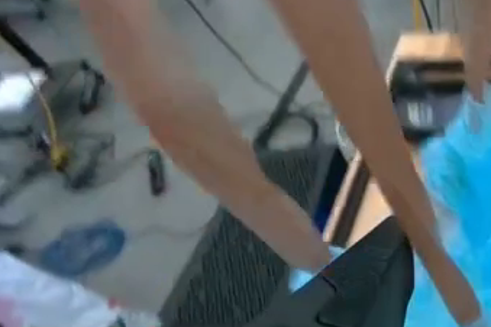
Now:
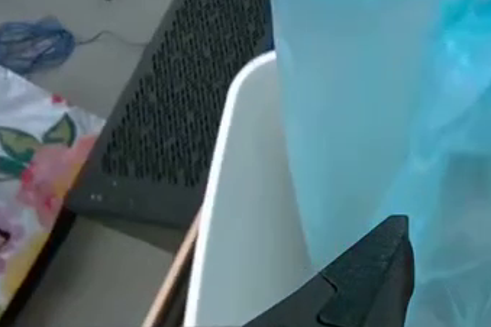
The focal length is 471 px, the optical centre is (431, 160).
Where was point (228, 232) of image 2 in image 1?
out of view
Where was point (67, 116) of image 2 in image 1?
[120, 319]
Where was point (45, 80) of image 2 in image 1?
[100, 277]
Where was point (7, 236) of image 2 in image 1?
out of view
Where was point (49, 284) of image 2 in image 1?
out of view
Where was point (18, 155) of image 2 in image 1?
out of view
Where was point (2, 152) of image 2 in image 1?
out of view
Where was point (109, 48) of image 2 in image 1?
[156, 241]
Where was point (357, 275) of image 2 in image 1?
on the gripper
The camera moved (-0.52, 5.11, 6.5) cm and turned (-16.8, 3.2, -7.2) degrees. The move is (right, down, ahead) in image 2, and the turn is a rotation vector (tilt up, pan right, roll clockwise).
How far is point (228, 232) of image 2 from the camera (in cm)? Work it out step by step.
In image 1: out of view, so can't triangulate
Estimated depth ~ 22.9 cm
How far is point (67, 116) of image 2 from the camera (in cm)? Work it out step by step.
In image 1: (120, 319)
Lens distortion: too large to triangulate
Estimated depth ~ 105.5 cm
